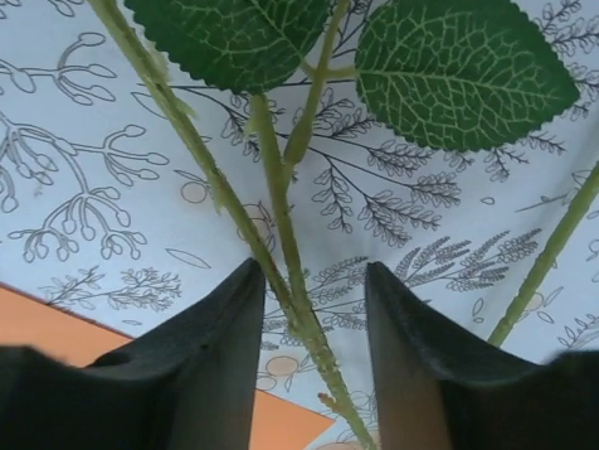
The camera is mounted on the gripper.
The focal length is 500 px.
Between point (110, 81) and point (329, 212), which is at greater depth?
point (329, 212)
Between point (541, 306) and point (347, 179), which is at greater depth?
point (541, 306)
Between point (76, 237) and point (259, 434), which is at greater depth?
point (259, 434)
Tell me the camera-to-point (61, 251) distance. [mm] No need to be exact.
144
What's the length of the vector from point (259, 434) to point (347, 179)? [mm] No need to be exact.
119
